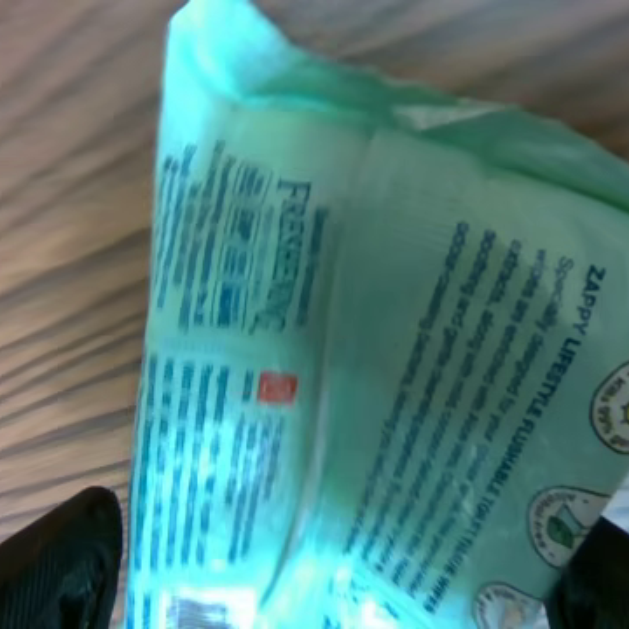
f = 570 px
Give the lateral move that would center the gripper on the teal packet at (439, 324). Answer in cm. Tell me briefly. Best guess: 1.5 cm to the right.
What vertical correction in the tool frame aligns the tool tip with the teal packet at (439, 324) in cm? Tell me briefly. Roughly 3.8 cm up.
